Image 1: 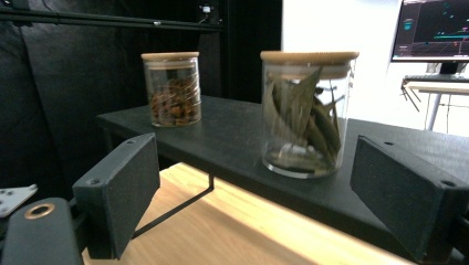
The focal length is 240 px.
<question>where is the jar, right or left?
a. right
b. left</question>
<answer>a. right</answer>
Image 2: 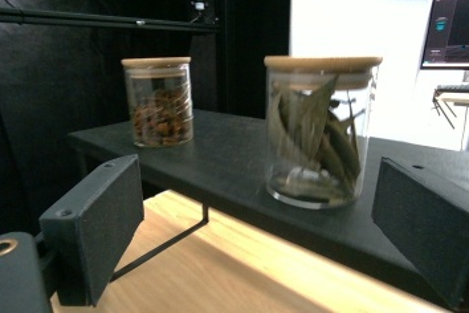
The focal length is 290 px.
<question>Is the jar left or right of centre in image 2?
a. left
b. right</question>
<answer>b. right</answer>
